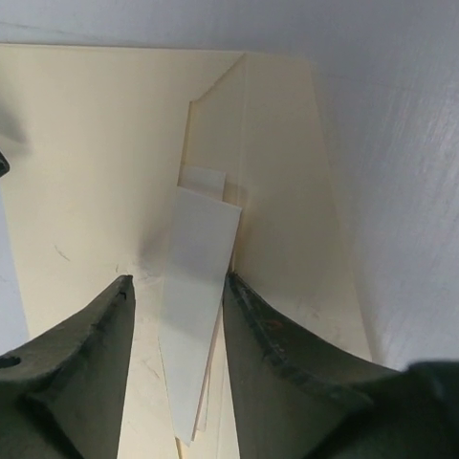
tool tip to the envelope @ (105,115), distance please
roughly 64 mm
